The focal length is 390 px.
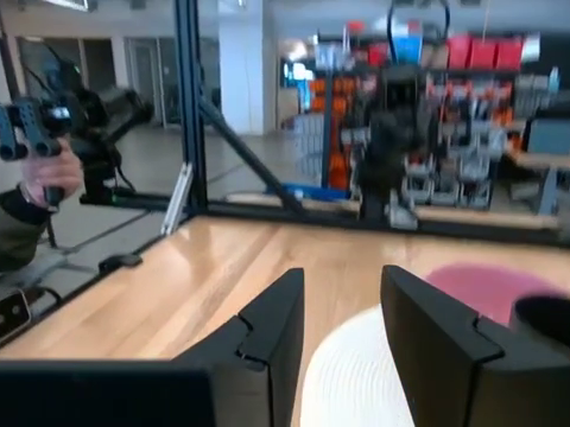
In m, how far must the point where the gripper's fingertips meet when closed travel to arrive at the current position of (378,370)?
0.30

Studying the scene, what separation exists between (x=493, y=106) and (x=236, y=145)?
1.81 meters

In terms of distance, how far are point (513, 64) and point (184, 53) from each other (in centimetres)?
190.5

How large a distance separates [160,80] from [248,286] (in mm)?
4946

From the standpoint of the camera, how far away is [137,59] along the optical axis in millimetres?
4829

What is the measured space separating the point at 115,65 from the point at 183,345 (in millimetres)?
5240

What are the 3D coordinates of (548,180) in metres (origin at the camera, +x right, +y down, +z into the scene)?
(1.696, -0.211, 2.366)

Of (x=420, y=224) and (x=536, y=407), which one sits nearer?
(x=536, y=407)

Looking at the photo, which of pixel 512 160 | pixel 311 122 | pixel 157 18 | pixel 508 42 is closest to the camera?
pixel 508 42

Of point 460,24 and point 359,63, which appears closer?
point 359,63

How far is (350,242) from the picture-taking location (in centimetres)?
68.0

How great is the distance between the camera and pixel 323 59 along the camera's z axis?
267.4 cm

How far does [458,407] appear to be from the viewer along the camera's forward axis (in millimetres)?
62

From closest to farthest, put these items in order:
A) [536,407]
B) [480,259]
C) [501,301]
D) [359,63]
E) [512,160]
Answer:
1. [536,407]
2. [501,301]
3. [480,259]
4. [512,160]
5. [359,63]

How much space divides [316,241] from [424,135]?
11.16 inches

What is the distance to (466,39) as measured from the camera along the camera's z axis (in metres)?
1.97

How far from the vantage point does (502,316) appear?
410mm

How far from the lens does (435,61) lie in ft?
6.68

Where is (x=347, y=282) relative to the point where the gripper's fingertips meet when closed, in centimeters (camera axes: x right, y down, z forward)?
(7.3, 8.0, 43.2)

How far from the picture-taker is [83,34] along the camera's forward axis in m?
4.79

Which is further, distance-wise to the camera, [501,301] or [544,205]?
[544,205]

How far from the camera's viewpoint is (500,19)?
381.0 cm

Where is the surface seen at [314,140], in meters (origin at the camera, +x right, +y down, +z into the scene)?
(0.227, -0.560, 2.937)

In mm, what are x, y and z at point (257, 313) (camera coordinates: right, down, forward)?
(-5, 19, 74)

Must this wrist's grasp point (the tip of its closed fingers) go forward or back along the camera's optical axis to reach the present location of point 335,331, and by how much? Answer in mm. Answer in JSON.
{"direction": "forward", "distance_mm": 320}

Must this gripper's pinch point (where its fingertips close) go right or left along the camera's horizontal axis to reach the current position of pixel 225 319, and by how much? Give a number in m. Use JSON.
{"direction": "left", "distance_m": 0.087}

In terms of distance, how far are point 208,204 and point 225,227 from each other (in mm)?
96
